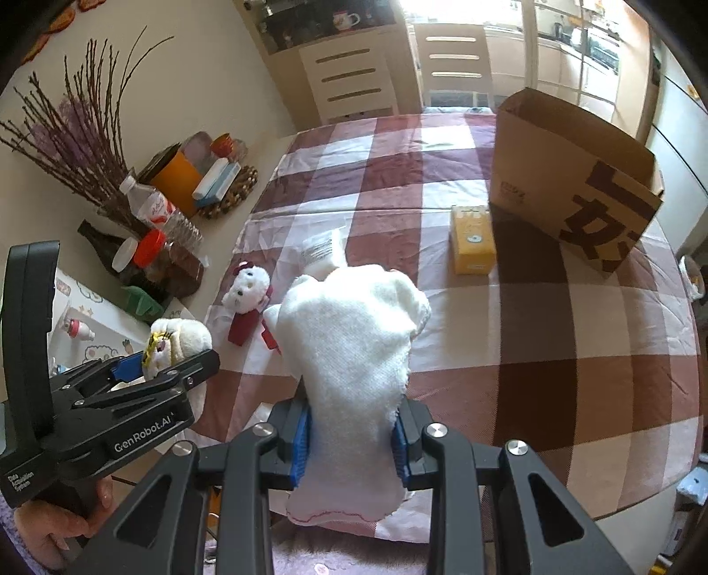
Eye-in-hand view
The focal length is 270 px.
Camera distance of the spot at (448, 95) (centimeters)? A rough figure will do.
approx. 126 cm
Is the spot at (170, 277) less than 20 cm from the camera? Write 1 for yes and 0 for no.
0
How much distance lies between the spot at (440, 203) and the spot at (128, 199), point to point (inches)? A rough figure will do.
approx. 22 in
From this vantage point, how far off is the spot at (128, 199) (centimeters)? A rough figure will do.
approx. 35 cm
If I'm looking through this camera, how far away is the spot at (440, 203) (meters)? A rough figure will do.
approx. 0.38 m
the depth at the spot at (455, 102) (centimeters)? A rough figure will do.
approx. 127 cm
